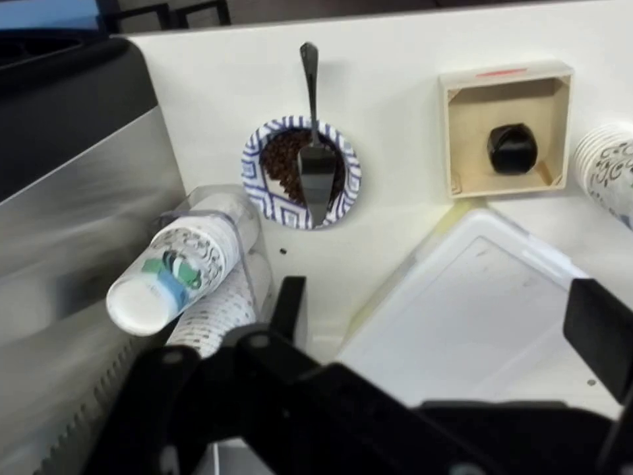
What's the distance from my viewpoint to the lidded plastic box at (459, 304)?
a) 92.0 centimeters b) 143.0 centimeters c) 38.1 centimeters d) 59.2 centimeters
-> d
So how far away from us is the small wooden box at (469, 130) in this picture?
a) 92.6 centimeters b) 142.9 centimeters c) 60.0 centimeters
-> c
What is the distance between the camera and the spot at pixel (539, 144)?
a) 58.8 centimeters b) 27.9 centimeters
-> a
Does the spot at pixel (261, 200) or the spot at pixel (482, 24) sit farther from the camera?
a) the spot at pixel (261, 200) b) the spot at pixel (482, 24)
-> a
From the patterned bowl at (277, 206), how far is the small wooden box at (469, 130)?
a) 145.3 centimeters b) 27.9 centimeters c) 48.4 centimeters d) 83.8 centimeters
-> b
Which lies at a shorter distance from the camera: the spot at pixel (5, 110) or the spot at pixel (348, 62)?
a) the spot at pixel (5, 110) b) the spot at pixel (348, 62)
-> a
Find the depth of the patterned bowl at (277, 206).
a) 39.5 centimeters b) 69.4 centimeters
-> b
